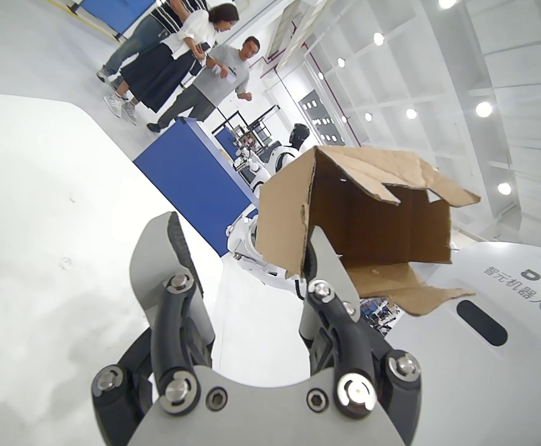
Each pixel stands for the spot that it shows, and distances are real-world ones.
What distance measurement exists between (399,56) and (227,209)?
4.325m

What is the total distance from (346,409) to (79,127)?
0.726m

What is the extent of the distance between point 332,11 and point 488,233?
5181mm

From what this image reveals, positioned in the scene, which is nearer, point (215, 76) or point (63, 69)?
point (63, 69)

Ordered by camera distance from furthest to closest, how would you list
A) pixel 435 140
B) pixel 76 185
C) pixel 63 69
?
pixel 435 140, pixel 63 69, pixel 76 185

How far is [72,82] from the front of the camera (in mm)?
1974

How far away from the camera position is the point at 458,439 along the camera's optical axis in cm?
23.0

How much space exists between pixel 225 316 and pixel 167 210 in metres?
1.424

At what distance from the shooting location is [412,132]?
15.468 ft

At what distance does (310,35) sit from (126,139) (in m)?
5.505

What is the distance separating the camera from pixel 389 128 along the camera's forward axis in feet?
17.343

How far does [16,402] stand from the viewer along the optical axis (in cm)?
18.1

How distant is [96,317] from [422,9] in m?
4.366

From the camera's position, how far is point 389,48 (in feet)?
12.671

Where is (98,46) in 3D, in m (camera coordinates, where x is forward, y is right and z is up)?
(3.104, -2.350, 2.426)

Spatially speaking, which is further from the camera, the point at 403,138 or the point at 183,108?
the point at 403,138

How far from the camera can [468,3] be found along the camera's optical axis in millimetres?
2437

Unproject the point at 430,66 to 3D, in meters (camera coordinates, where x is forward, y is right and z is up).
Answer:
(3.372, 2.292, 2.243)

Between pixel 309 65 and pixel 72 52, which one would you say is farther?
pixel 309 65

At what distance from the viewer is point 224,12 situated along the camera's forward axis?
2.162 m

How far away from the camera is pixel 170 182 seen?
1085 mm

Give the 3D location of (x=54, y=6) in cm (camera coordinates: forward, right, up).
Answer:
(256.9, -259.2, 262.3)

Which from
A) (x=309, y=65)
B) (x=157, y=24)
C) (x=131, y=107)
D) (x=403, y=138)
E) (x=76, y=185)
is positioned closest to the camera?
(x=76, y=185)
